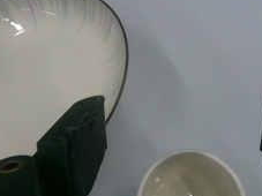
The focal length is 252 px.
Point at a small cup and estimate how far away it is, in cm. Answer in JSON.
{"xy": [192, 194], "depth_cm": 19.7}
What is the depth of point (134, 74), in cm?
25.2
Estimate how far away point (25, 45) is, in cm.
24.8
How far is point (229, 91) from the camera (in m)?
0.25
